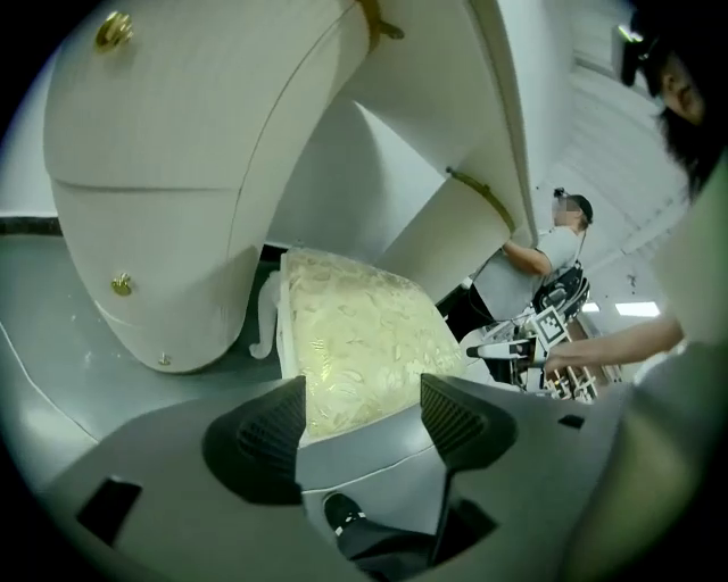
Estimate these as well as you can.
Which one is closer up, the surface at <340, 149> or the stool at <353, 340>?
The stool at <353, 340> sits closer.
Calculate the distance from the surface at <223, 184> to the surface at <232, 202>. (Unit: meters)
Roughly 0.028 m.
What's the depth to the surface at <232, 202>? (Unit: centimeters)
The depth is 14.5 cm.
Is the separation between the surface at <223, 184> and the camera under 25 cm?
Yes.
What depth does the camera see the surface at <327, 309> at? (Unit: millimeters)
The surface at <327, 309> sits about 190 mm away.
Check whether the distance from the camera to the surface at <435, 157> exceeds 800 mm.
No.
